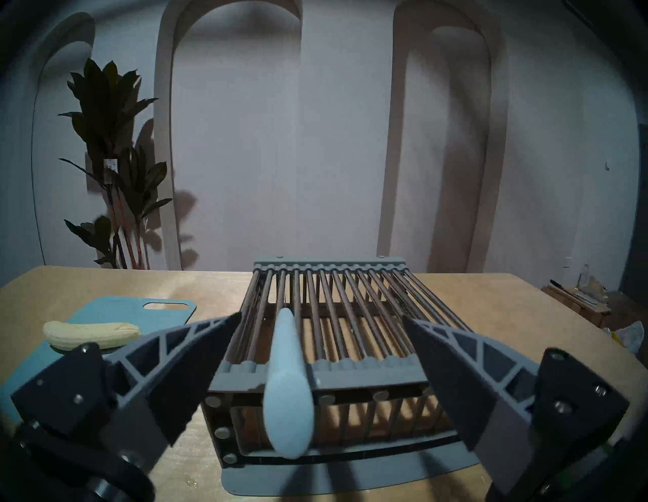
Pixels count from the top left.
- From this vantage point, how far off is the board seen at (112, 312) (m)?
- 0.33 metres
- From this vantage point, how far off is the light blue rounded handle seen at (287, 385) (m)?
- 0.09 metres
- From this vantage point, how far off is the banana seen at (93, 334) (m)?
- 0.24 metres
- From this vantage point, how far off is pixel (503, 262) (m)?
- 1.60 metres
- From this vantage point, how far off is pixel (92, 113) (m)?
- 0.90 metres
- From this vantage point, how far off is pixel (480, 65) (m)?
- 1.39 metres
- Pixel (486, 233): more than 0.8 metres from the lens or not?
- yes
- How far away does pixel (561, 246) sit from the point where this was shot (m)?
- 1.61 metres
